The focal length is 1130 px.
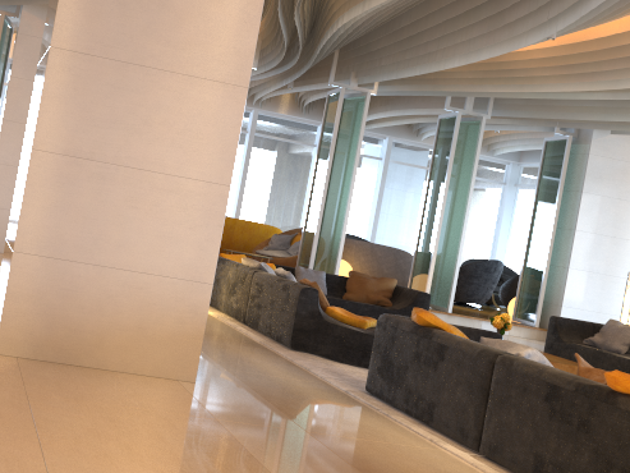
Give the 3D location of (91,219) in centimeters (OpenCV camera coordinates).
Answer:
(-136, -10, 682)

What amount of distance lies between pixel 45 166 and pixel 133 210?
0.60 m

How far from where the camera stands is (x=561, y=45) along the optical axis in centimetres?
1456

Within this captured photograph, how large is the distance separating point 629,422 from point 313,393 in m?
2.95

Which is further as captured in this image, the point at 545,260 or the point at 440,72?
the point at 545,260

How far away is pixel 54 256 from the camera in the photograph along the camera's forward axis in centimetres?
677

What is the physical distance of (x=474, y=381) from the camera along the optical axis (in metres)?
6.45

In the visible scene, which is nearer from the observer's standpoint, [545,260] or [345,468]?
[345,468]

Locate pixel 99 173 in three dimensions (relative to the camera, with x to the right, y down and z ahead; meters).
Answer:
(-1.31, -0.38, 6.82)

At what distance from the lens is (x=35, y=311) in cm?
675

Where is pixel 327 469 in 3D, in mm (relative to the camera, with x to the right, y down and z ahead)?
(55, 1063, 5204)

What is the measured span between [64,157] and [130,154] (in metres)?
0.40

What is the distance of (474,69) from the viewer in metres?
16.3

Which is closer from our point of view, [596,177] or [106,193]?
[106,193]

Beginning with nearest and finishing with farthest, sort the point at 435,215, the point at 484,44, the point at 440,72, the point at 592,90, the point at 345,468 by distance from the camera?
the point at 345,468 → the point at 484,44 → the point at 592,90 → the point at 440,72 → the point at 435,215

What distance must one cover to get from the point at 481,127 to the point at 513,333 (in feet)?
11.1

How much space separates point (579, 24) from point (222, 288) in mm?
4739

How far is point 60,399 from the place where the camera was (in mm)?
5654

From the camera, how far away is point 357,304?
45.5 feet

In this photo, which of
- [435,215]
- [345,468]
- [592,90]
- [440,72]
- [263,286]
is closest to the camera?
[345,468]

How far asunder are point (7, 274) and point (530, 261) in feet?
45.1

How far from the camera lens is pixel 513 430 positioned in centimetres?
596

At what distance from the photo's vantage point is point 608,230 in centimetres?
1880
